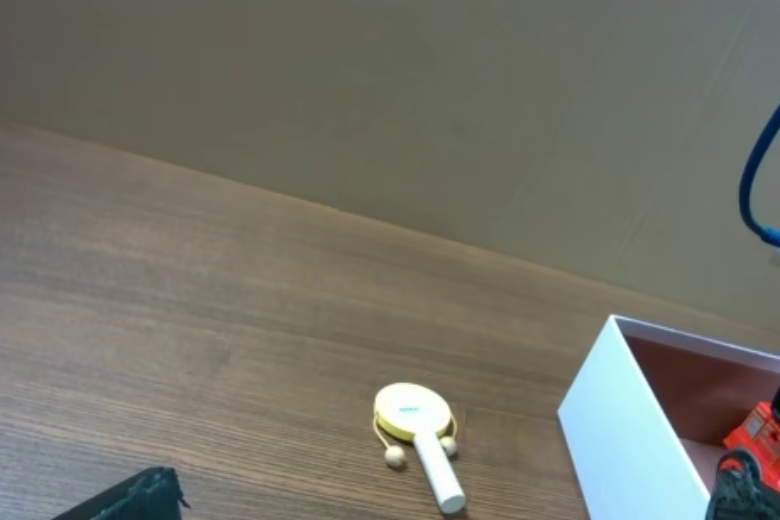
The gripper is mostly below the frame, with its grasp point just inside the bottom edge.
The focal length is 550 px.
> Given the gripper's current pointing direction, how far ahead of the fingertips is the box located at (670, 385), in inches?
10.1 in.
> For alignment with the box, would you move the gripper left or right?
Right.
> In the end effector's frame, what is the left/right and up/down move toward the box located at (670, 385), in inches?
6.2 in right / 6.1 in down.
